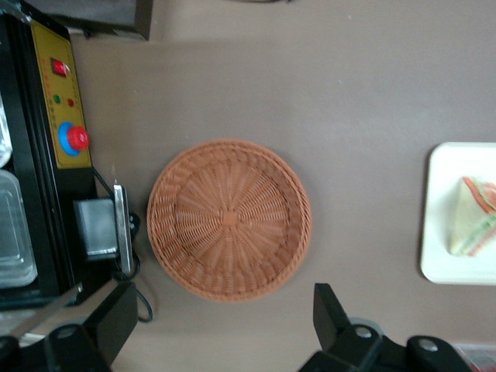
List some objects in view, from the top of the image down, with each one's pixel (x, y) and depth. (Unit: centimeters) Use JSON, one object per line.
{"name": "clear plastic container", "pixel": [5, 145], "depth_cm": 46.3}
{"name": "white square plate", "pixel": [449, 162], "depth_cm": 55.1}
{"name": "round wicker basket", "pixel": [229, 220], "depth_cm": 56.9}
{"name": "sandwich", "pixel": [473, 231], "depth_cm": 56.3}
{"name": "clear plastic container", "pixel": [18, 268], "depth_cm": 49.9}

